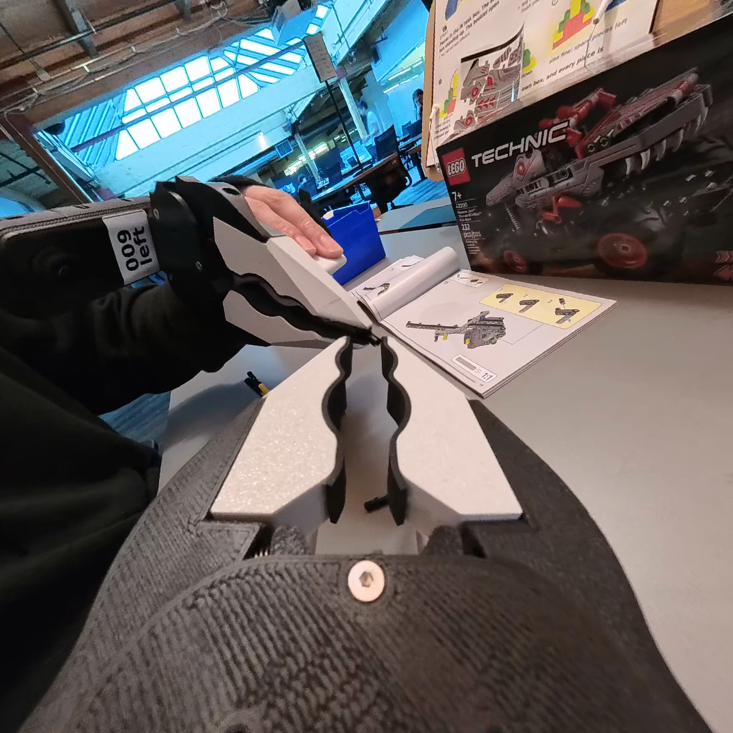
Q1. Which has the larger distance to the camera, point (x=727, y=166) or point (x=593, y=163)?
a: point (x=593, y=163) b: point (x=727, y=166)
A1. a

Q2. Need to know if point (x=314, y=41) is further from the camera than point (x=264, y=233).
a: Yes b: No
A2. a

Q3. Tell me the distance from the viewpoint to point (x=541, y=191).
a: 376 millimetres b: 254 millimetres c: 172 millimetres d: 556 millimetres
A3. b

Q4. Tell me the distance between the camera and point (x=283, y=409).
a: 90 millimetres b: 160 millimetres
A4. a

Q5. From where this photo was taken, how far away is point (x=445, y=60)?
a: 935 millimetres b: 427 millimetres c: 195 millimetres d: 89 millimetres
A5. b

